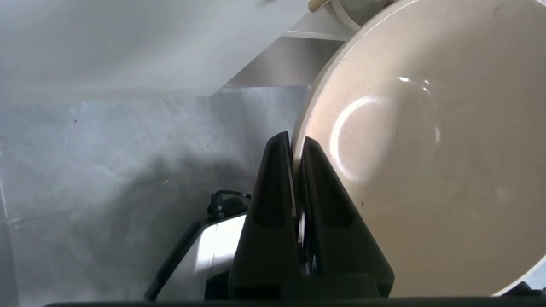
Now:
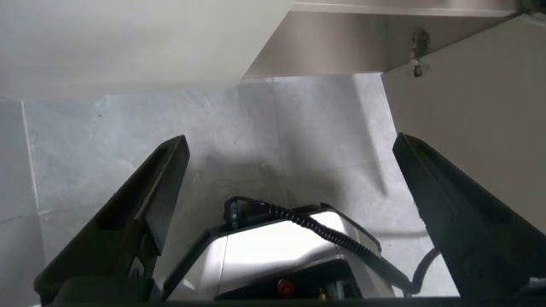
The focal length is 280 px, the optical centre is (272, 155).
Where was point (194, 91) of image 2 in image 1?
[169, 99]
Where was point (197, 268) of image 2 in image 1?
[191, 256]
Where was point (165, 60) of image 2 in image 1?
[165, 69]
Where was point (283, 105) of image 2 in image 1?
[250, 112]
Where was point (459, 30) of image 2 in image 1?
hidden
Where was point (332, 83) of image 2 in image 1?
[291, 93]
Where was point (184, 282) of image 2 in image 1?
[178, 270]
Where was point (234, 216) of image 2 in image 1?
[219, 207]
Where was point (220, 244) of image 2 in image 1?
[210, 232]
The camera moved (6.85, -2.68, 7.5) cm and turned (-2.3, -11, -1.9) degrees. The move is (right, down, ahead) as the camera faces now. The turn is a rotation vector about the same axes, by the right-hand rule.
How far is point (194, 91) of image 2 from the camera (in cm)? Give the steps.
In image 1: (169, 99)
Lens distortion: small
Without the rotation = (169, 99) rotated by (2.3, 11, 1.9) degrees = (228, 88)
Parallax in x = 228 - 194 = 34 px
Pixels from centre = 228 - 272 = -44 px
Depth = (focal length * move right - pixels from centre * move ahead) / parallax = (280 * 6.85 - (-44) * 7.5) / 34 = (1918 - (-330)) / 34 = 2248 / 34 = 66.1 cm
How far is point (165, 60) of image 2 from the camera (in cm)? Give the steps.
In image 1: (165, 69)
Lens distortion: small
Without the rotation = (165, 69) rotated by (2.3, 11, 1.9) degrees = (225, 59)
Parallax in x = 225 - 165 = 60 px
Pixels from centre = 225 - 272 = -47 px
Depth = (focal length * move right - pixels from centre * move ahead) / parallax = (280 * 6.85 - (-47) * 7.5) / 60 = (1918 - (-352.5)) / 60 = 2270.5 / 60 = 37.8 cm
